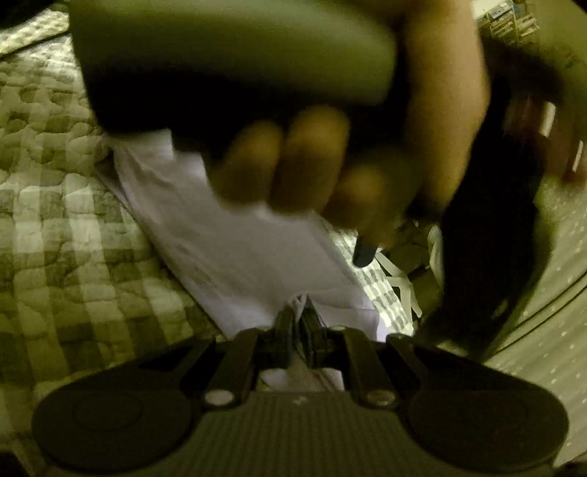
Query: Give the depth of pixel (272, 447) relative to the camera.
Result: About 4.0 cm
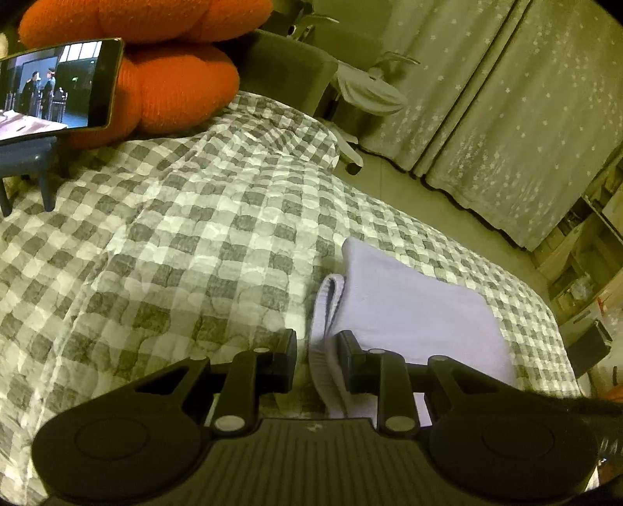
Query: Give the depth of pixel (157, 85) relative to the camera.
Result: About 22.8 cm
